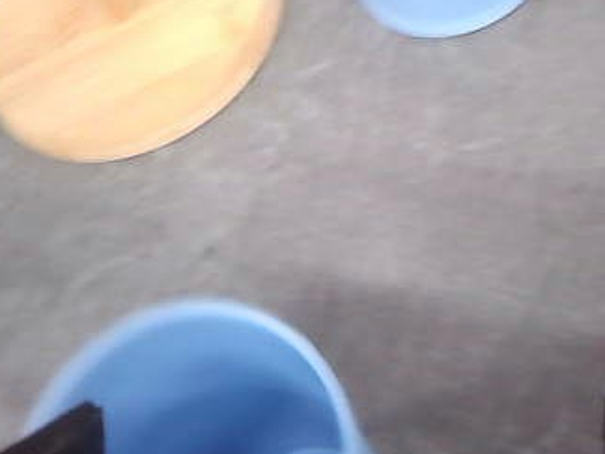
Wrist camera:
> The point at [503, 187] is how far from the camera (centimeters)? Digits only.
31.4
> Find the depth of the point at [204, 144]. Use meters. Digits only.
0.365
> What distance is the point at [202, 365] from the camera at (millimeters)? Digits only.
228
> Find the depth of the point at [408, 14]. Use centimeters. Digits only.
34.8
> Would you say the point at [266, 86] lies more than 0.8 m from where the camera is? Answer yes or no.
No.
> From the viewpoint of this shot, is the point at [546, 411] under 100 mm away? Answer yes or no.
No.
